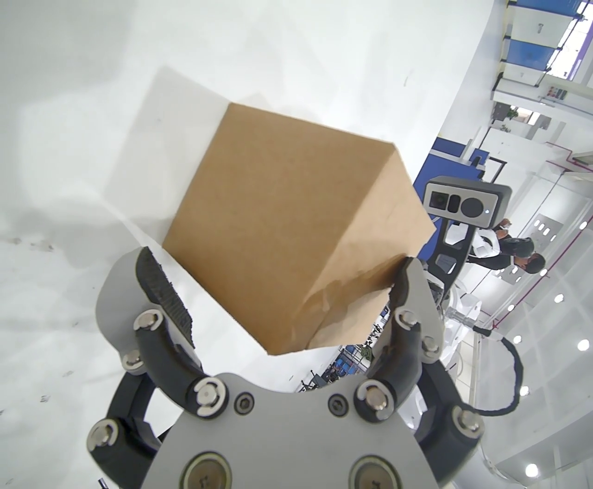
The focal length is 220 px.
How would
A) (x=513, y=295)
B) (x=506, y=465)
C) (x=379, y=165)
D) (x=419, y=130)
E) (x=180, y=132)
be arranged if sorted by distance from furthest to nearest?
(x=513, y=295), (x=506, y=465), (x=419, y=130), (x=180, y=132), (x=379, y=165)

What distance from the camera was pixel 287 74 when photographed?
0.118 metres

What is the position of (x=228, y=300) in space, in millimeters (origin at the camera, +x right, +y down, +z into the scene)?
(-24, 20, 89)

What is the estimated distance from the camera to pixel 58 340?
0.314 ft

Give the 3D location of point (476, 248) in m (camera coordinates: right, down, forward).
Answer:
(1.608, -0.018, 1.827)

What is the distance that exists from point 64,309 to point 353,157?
0.443 feet

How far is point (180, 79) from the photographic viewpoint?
82 millimetres

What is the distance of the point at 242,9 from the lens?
0.084 metres

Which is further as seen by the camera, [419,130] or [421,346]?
[419,130]

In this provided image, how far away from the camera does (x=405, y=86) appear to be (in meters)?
0.230

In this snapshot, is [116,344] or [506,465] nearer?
[116,344]

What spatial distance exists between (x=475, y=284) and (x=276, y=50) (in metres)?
7.775

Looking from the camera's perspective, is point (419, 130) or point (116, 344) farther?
point (419, 130)

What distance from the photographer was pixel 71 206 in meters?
0.076

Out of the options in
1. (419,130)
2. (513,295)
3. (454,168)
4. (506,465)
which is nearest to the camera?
(419,130)

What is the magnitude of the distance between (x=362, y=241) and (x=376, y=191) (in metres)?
0.018

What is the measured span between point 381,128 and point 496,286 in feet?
25.567

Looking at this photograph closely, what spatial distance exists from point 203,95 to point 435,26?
0.928 ft

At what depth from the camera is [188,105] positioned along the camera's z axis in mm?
89

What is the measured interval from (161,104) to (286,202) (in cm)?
6.1

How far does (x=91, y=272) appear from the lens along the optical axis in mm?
93

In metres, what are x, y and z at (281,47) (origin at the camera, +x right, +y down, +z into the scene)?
(-0.004, -0.102, 0.107)

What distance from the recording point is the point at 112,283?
8.0 cm
